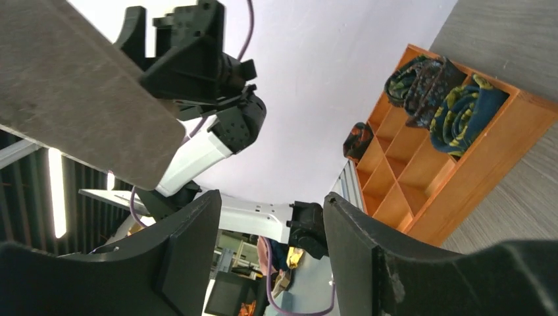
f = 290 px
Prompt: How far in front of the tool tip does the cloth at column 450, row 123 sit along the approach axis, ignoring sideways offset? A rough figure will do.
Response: 18 cm in the pointing direction.

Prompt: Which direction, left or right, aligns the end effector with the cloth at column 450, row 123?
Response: Right, judging by the image.

